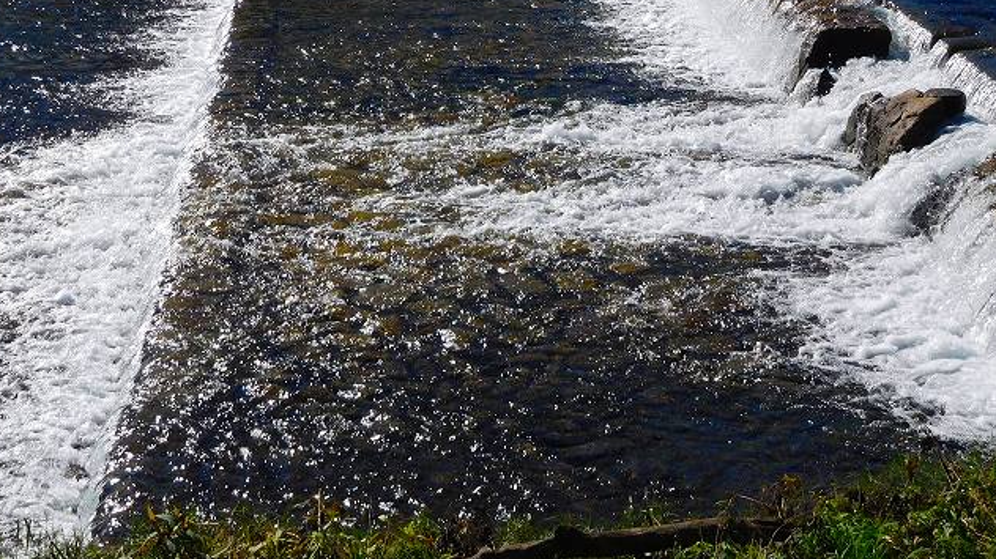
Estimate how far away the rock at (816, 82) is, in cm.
1009.8
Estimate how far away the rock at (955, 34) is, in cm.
1028.1
